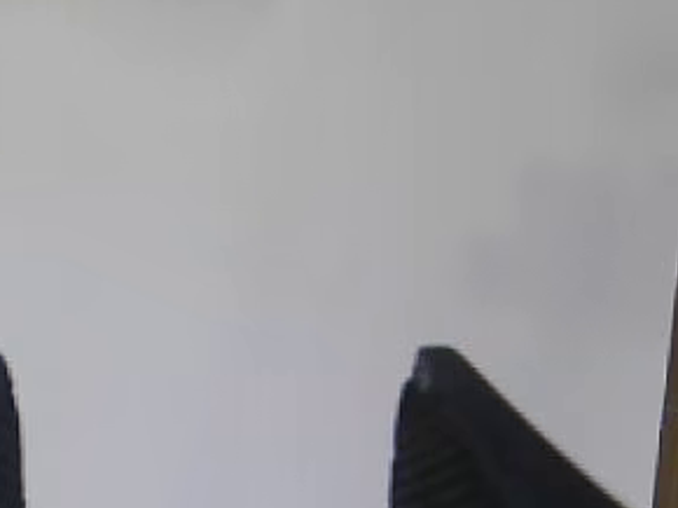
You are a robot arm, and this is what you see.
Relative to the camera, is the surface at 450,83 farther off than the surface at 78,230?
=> Yes
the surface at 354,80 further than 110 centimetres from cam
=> No
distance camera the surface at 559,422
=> 50.0 centimetres
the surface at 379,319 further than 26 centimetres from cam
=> Yes
